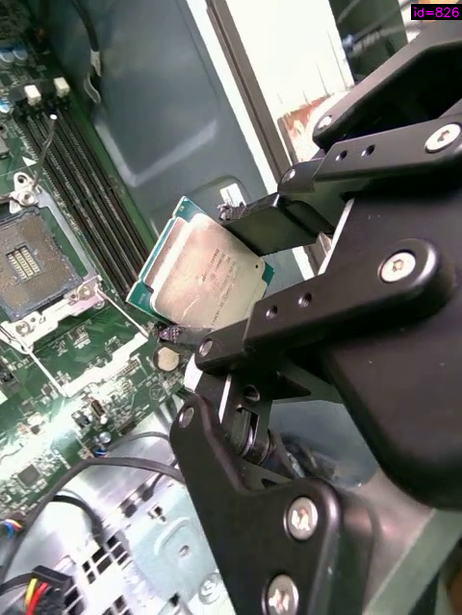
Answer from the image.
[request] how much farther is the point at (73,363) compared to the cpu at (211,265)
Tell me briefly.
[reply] 11.9 centimeters behind.
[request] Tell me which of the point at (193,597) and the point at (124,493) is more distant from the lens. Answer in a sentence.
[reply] I think the point at (124,493).
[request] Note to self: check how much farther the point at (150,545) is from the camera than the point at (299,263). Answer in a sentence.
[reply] My estimate is 2.9 centimeters.
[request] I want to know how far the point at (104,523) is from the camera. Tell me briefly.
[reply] Estimated at 29.3 centimeters.
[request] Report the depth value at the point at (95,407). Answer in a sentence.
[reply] That's 27.6 centimeters.
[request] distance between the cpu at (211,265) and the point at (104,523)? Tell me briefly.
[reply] Close to 25.0 centimeters.
